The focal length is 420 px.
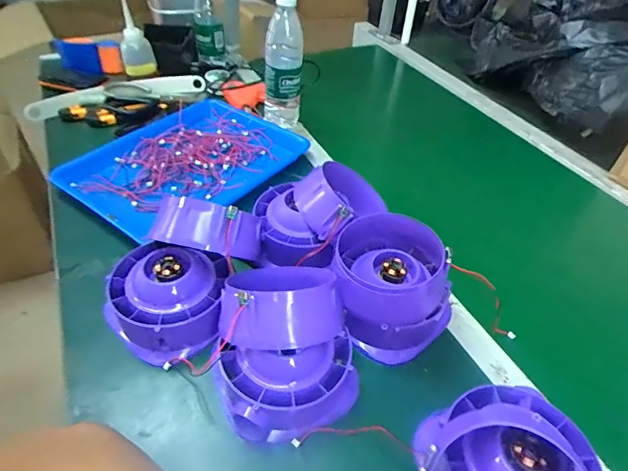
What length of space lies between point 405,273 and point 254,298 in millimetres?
176

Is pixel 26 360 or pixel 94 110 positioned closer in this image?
pixel 94 110

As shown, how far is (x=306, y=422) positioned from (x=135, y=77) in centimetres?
75.3

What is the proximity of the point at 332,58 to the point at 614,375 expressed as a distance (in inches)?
38.10

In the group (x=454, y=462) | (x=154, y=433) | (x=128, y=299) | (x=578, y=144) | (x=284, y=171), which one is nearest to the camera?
(x=454, y=462)

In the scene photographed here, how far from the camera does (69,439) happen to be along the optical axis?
1.013ft

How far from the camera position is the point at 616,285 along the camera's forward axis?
675 millimetres

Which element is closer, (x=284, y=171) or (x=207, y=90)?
(x=284, y=171)

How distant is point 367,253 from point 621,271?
458 millimetres

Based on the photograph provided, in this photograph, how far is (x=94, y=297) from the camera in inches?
19.44

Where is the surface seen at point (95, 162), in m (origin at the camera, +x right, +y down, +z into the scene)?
(-0.338, -0.113, 0.659)

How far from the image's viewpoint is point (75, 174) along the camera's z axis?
641 millimetres

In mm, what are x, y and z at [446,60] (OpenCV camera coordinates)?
(411, -540, 1313)

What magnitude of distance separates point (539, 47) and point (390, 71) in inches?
18.39

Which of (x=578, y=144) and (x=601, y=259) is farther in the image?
(x=578, y=144)

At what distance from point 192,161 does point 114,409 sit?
15.64 inches

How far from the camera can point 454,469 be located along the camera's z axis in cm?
34.2

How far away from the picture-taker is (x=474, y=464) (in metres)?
0.342

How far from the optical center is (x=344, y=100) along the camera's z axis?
1274 mm

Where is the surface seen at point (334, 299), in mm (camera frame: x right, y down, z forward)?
(19, 61, 406)

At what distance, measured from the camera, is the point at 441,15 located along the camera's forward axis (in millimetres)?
1253

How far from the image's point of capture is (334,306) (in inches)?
15.93

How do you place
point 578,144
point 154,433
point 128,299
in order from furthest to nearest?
1. point 578,144
2. point 128,299
3. point 154,433
